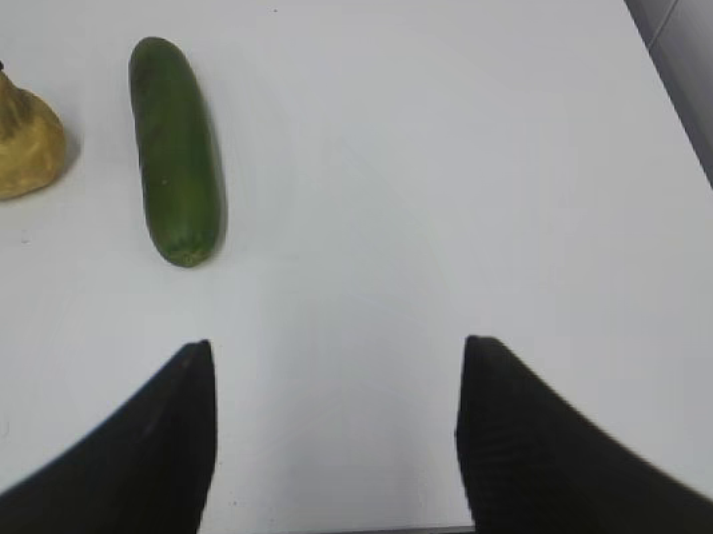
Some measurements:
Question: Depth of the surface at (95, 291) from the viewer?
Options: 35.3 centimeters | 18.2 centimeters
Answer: 35.3 centimeters

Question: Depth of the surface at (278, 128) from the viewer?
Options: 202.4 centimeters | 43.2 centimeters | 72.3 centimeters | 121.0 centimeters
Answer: 43.2 centimeters

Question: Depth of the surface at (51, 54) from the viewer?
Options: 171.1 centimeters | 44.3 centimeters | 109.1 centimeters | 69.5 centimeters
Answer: 44.3 centimeters

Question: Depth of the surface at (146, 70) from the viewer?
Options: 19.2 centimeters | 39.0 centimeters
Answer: 39.0 centimeters

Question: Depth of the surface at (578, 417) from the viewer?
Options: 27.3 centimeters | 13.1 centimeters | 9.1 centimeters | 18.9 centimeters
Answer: 9.1 centimeters

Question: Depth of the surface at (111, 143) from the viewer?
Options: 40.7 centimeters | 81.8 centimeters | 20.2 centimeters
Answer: 40.7 centimeters

